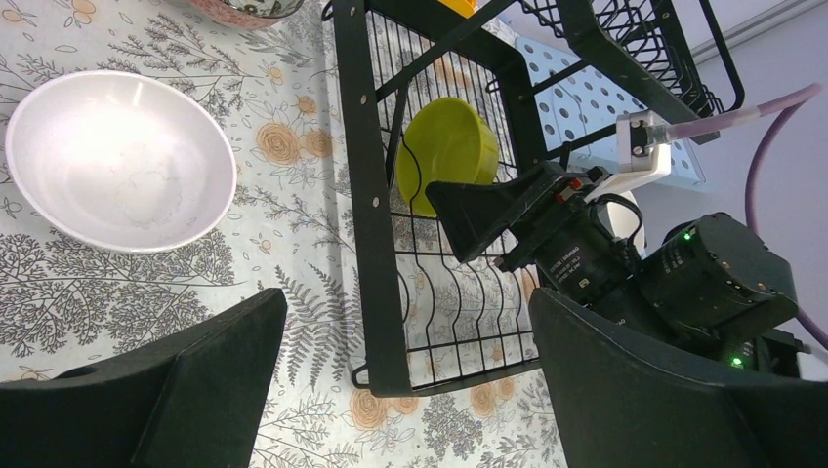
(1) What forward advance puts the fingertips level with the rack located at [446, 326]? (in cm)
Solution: 13.1 cm
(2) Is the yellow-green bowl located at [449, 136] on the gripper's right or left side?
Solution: Right
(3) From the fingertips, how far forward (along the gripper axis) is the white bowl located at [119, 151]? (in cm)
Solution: 14.2 cm
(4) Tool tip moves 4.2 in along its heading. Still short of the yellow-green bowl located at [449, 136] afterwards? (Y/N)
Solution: Y
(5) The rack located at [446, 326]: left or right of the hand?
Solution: Right
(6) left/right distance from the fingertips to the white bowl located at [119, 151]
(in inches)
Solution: Left: 7.8 in
